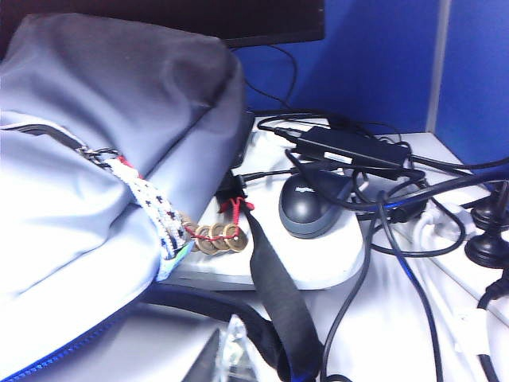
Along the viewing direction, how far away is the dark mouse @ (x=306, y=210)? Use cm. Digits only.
33.2
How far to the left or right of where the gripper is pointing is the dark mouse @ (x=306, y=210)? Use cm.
right by 4.8
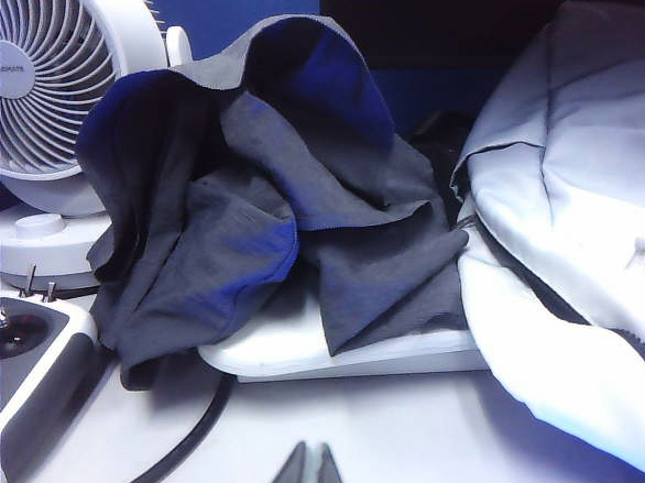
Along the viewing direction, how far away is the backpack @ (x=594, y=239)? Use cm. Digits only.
33.9
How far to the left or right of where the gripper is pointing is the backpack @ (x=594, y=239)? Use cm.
right by 16.4
